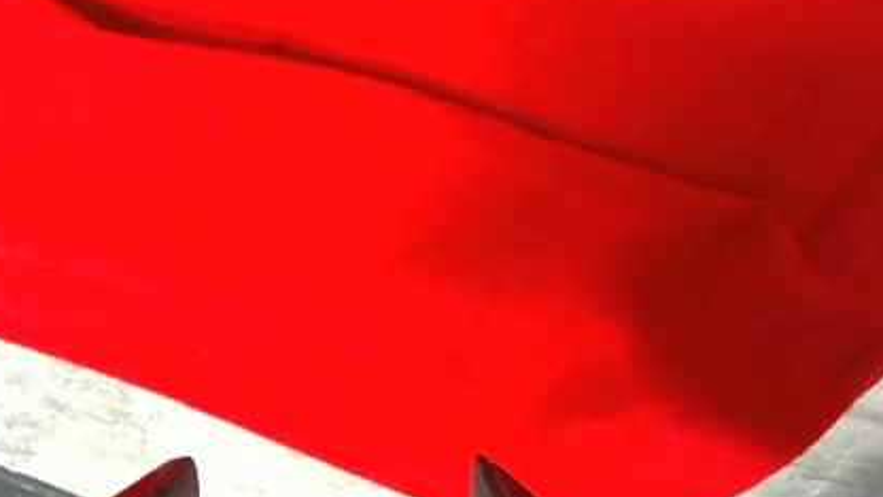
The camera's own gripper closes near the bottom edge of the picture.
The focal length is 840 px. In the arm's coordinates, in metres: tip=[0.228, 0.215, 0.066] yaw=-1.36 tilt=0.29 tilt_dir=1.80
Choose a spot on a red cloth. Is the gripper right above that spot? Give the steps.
Red cloth: pixel (559, 175)
Where the gripper would land: (405, 287)
Error right in the image ≈ 0.027 m
Error up in the image ≈ 0.035 m
Image right, in the arm's axes = (cos(yaw), sin(yaw)) = (cos(-1.36), sin(-1.36)) = (0.209, -0.978)
Image up, in the arm's axes = (-sin(yaw), cos(yaw)) = (0.978, 0.209)
Move = error right · image right + error up · image up = 0.027 · (0.209, -0.978) + 0.035 · (0.978, 0.209) = (0.040, -0.019) m
Target = tip + move = (0.228, 0.215) + (0.040, -0.019) = (0.268, 0.196) m
Distance to move = √(0.040² + (-0.019)²) = 0.044 m
Lined up (within 0.02 m)? 0.044 ≥ 0.02, so no
